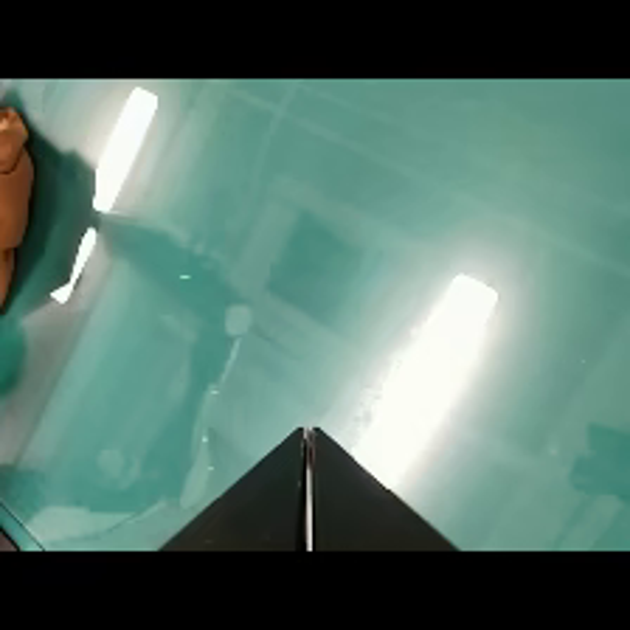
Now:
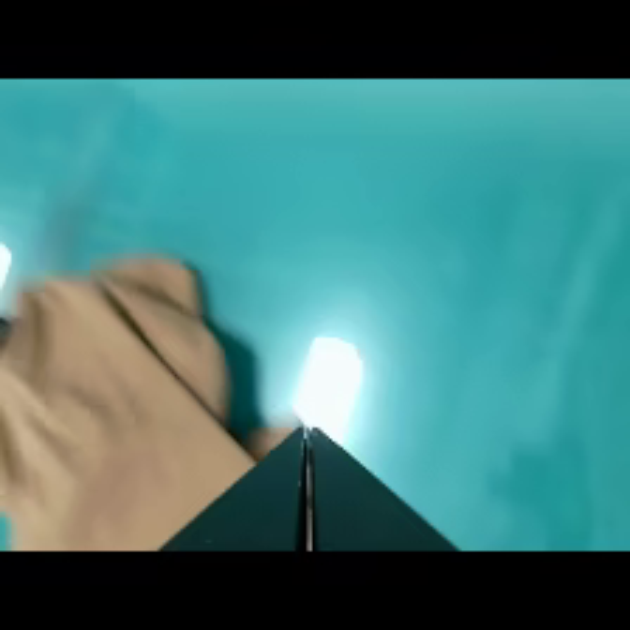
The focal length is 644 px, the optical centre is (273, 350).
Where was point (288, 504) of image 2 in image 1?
on the gripper
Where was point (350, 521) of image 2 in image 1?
on the gripper
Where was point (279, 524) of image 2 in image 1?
on the gripper
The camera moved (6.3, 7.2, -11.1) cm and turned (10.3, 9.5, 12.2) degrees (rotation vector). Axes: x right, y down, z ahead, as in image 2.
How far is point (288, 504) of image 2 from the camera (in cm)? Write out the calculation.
In image 1: it moves with the camera, so can't triangulate
Depth ~ 12.2 cm
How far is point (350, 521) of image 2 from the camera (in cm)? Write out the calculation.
In image 1: it moves with the camera, so can't triangulate
Depth ~ 11.5 cm
